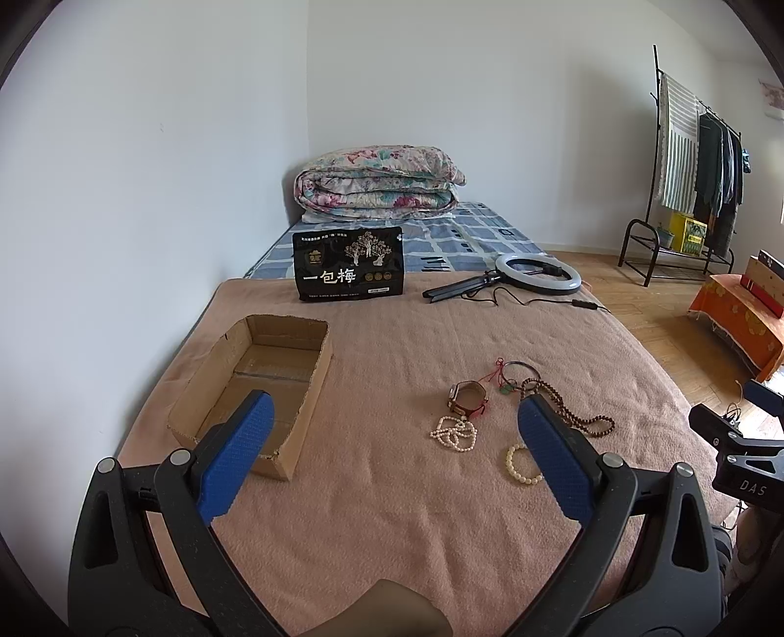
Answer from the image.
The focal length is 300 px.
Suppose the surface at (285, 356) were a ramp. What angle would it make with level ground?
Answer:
2°
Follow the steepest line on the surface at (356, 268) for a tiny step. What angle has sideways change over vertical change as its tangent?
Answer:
15°
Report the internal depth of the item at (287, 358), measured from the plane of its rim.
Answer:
5 cm
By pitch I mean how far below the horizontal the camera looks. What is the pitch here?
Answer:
32°
